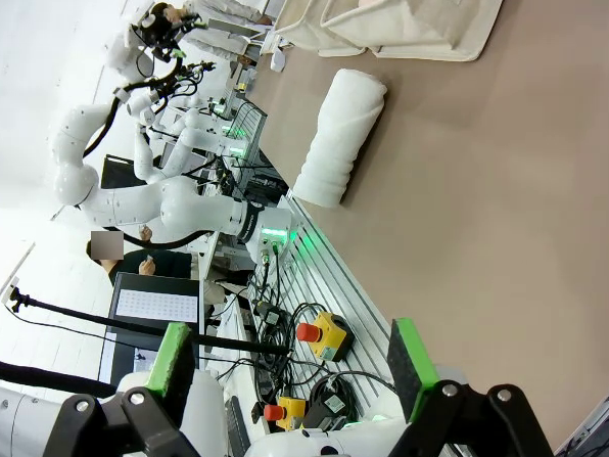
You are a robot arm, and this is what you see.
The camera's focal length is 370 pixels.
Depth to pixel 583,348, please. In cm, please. 20.2
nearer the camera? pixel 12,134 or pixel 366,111 pixel 366,111
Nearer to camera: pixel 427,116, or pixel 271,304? pixel 427,116
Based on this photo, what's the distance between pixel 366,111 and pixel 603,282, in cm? 40.1
